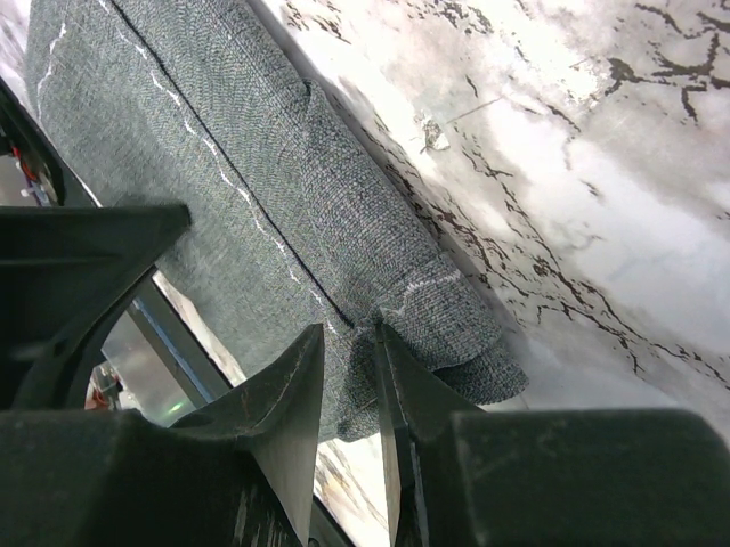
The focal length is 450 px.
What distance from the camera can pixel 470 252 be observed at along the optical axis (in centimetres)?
11.8

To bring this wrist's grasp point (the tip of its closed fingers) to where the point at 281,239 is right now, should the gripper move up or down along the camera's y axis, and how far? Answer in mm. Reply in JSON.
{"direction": "up", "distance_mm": 32}

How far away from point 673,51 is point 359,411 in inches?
5.10

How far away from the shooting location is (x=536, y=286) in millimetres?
109

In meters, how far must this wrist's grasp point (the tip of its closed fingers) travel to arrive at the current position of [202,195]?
0.09

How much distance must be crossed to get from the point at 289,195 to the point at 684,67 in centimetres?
10.5

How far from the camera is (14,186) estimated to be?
0.52 metres

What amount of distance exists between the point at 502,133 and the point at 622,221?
3.0cm

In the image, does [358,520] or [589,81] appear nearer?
[589,81]

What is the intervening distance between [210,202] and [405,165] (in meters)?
0.10

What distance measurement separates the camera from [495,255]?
11.3 cm

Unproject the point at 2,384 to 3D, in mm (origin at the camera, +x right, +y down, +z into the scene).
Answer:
(-150, 45, 182)

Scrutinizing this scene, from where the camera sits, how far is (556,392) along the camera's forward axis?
0.392 ft

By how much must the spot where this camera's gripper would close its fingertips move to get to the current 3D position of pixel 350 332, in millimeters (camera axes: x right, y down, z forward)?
(0, 0, 8)

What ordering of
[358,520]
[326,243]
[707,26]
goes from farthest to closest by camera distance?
[358,520], [326,243], [707,26]

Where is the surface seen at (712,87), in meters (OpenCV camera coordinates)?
(0.054, -0.029, 0.069)

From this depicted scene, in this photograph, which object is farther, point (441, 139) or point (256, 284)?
point (256, 284)

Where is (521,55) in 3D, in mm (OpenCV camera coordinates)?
(30, -43, 86)

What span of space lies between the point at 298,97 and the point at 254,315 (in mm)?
107

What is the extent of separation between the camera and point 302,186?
0.436 feet

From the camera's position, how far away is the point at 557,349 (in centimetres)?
11.3

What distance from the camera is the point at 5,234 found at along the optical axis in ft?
0.62

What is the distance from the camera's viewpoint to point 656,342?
0.09 metres

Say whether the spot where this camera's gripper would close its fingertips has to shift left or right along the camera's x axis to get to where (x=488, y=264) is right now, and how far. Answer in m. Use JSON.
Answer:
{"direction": "right", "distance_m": 0.037}

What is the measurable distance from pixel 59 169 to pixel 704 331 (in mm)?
487

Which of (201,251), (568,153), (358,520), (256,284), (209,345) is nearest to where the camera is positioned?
(568,153)

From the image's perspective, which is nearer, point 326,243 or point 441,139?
point 441,139
